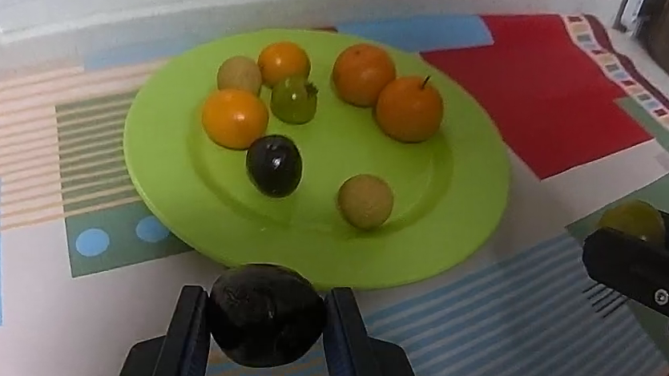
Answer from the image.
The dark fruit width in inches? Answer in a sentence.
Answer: A grasp on the dark fruit requires a jaw opening of about 1.1in.
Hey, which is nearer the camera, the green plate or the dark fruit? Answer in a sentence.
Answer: Checking the green plate against the dark fruit, the one with less depth is the dark fruit.
